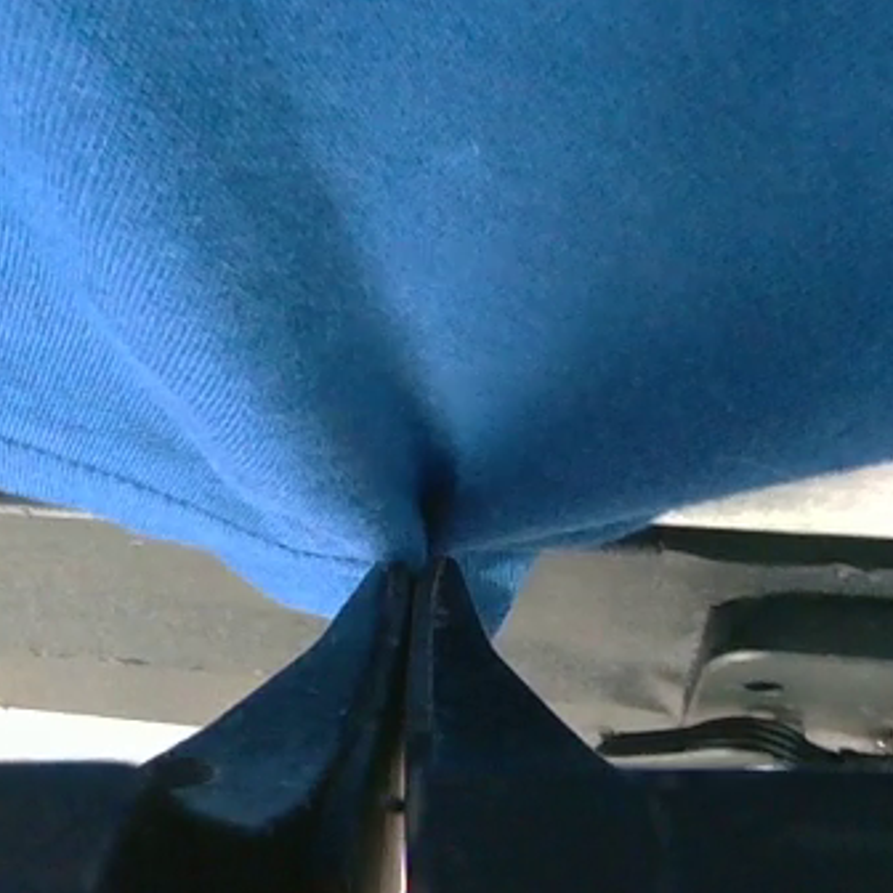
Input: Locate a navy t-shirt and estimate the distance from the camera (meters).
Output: (x=461, y=136), 0.085 meters
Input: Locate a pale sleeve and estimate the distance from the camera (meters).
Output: This photo doesn't show any pale sleeve.
